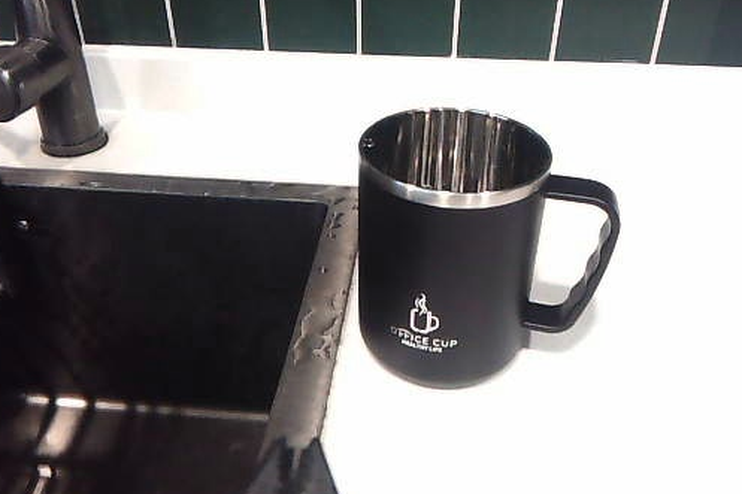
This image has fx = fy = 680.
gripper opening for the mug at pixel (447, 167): 110 mm.
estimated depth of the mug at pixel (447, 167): 335 mm.
